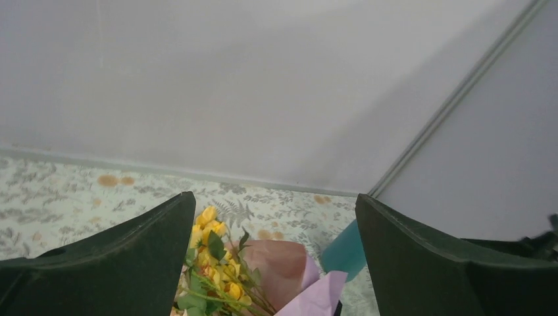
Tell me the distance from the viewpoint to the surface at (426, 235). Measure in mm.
About 88 millimetres
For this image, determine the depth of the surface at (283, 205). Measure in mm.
About 835 millimetres
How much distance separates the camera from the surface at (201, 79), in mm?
About 622 millimetres
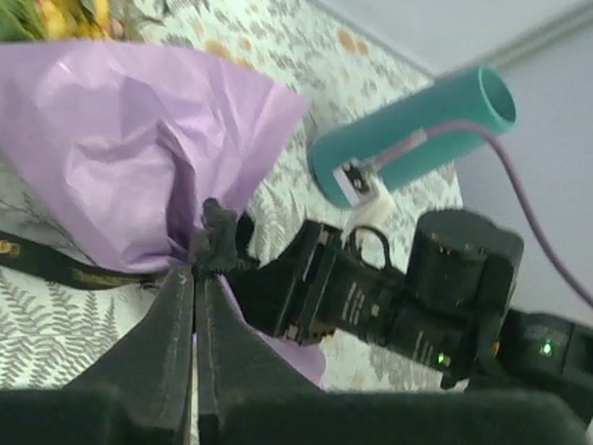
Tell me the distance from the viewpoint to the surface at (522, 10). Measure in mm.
About 978 millimetres
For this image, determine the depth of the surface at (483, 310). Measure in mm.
About 418 millimetres
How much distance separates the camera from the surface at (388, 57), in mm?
About 974 millimetres
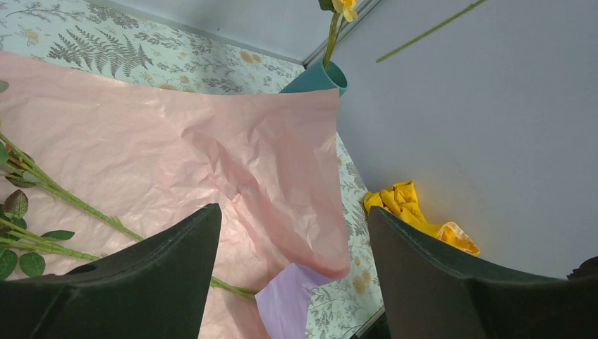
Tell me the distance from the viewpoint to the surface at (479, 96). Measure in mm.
About 731 millimetres
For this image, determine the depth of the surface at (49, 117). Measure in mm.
About 380 millimetres
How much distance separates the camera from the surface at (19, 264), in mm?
About 292 millimetres
